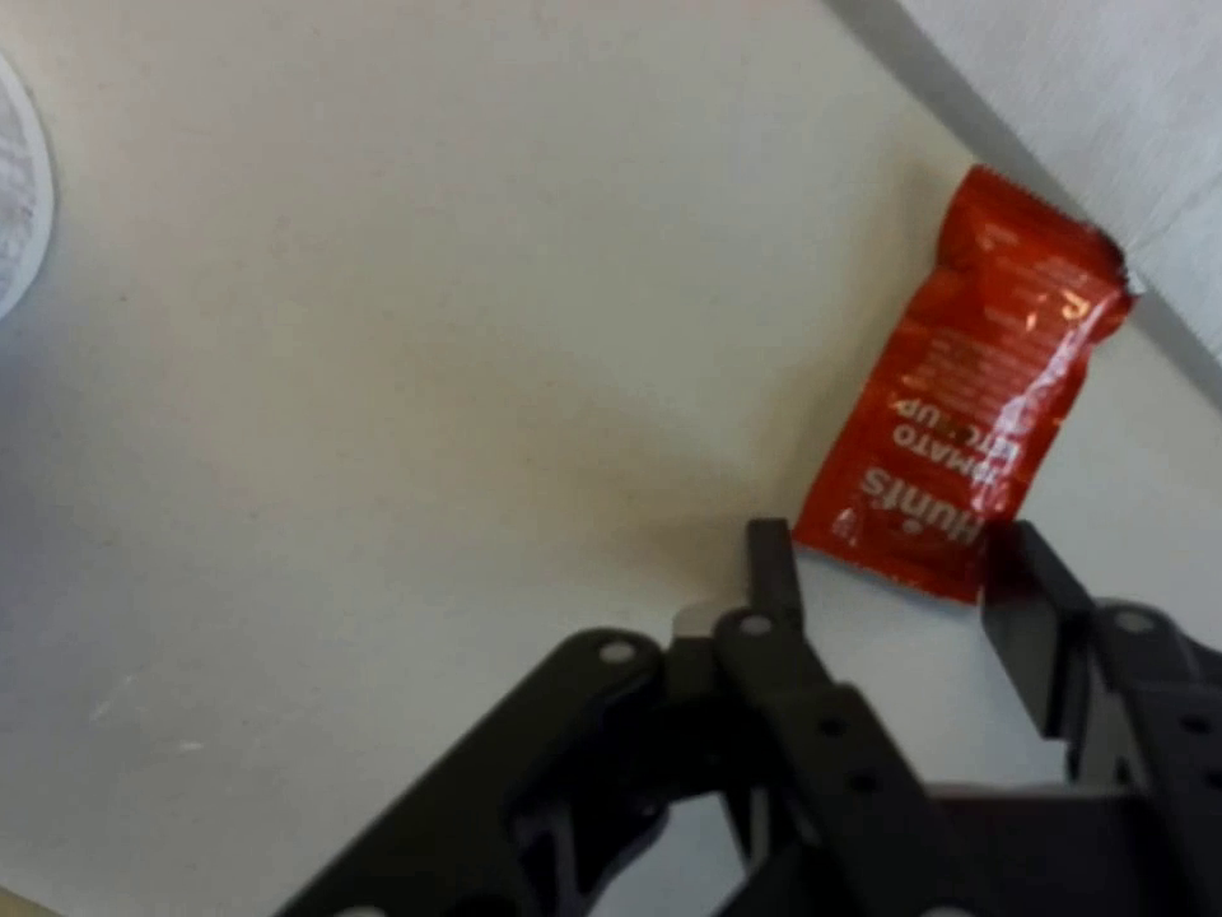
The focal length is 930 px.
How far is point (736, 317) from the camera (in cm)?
15.8
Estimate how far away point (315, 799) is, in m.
0.177
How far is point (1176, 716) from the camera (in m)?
0.099
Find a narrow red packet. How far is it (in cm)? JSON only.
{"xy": [1022, 301], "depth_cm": 15.1}
